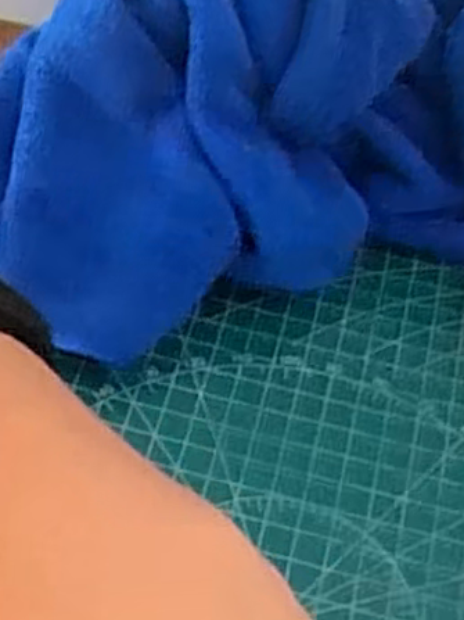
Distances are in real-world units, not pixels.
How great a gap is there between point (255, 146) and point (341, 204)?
1.51 inches

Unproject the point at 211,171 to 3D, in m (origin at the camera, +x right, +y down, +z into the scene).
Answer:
(-0.007, -0.044, 0.315)

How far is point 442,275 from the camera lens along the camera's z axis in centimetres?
35.8

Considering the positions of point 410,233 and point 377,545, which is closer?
point 377,545

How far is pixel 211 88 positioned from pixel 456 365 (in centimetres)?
12.2

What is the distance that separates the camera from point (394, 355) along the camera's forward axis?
33.3 cm

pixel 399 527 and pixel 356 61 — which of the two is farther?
pixel 356 61

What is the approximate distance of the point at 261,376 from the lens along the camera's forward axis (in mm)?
322

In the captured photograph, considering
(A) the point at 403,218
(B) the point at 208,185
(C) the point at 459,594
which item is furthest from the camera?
(A) the point at 403,218

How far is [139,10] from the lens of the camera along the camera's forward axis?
31.1 cm

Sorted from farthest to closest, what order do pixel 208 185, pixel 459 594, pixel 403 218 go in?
pixel 403 218 → pixel 208 185 → pixel 459 594

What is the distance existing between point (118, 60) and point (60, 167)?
4.0cm

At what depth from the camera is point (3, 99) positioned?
0.33 m

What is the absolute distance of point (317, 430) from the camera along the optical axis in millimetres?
312

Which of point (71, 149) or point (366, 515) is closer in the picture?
point (366, 515)

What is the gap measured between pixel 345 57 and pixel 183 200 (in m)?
0.07

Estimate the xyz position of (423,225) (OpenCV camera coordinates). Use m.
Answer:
(0.068, -0.030, 0.356)

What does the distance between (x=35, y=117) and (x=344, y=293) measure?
0.12 metres

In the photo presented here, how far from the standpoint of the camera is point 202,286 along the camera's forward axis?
1.063 feet

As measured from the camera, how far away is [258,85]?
1.050 ft

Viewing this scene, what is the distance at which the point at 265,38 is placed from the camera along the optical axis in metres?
0.32

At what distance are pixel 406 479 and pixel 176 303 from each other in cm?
9.4

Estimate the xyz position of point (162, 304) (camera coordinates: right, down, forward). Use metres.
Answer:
(-0.023, -0.002, 0.326)
